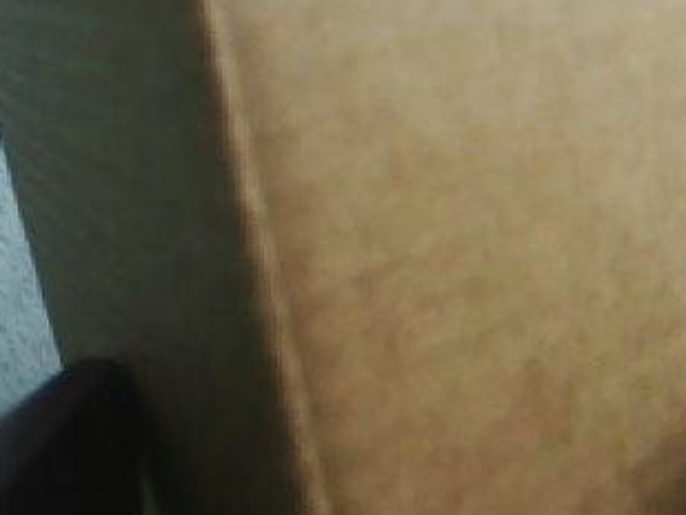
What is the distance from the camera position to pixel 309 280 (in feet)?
0.27

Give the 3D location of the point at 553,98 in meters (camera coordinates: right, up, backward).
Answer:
(0.018, 0.013, -0.092)

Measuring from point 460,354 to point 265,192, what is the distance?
2.4 cm

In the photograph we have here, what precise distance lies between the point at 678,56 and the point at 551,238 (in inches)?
0.89

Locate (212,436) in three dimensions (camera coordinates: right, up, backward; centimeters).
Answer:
(-1.1, -1.6, -10.1)

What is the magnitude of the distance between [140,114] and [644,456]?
0.06 meters

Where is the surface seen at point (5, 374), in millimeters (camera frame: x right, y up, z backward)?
(-118, -40, -413)

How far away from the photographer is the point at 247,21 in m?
0.07

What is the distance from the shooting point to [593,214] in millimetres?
97

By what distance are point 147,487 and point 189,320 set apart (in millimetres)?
40

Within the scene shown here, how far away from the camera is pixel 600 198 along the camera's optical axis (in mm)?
97

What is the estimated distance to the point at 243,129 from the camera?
7.6cm

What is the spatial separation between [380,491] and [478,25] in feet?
0.12

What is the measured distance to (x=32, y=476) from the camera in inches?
3.90

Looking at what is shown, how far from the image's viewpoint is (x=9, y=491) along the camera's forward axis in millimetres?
95

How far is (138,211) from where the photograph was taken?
3.95 inches

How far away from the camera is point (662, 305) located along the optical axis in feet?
0.34
